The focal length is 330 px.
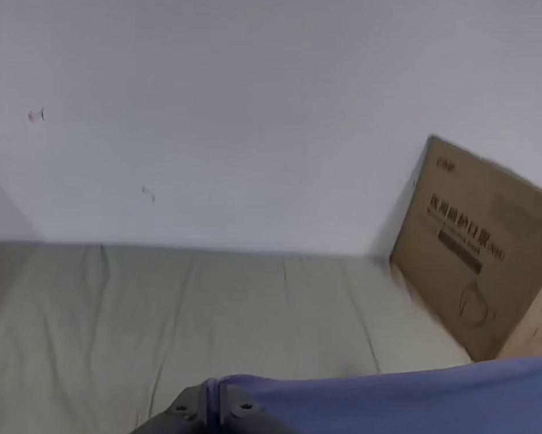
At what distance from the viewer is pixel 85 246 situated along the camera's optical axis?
88.1cm

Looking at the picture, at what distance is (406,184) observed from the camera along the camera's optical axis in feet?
3.807

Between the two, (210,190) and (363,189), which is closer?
(210,190)

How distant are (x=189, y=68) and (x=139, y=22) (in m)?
0.186

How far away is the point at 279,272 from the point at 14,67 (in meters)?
0.980

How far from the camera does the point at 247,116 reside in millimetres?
905

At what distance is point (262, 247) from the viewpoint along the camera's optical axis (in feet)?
3.618

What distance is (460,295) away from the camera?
0.916 metres

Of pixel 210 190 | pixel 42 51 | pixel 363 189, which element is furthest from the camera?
pixel 363 189

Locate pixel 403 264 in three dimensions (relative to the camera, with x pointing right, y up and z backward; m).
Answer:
(0.516, -0.170, -1.202)

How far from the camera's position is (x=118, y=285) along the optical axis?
75.7cm

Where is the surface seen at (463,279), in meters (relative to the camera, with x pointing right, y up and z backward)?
(0.611, -0.175, -0.917)

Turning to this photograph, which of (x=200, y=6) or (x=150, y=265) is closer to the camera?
(x=200, y=6)

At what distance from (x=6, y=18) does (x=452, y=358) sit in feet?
5.027

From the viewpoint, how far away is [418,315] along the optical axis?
37.16 inches

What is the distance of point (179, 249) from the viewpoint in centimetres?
98.7

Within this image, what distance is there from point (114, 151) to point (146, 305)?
43.9 cm

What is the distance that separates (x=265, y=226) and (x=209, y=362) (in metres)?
0.540

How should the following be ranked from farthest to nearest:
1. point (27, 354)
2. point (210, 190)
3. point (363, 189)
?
point (363, 189) > point (210, 190) > point (27, 354)

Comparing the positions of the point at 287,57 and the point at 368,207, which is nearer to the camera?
the point at 287,57

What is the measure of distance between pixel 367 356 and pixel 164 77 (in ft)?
2.873

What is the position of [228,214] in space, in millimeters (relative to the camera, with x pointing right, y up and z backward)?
(-133, 9, -1017)

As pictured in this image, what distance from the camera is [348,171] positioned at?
1.070 metres
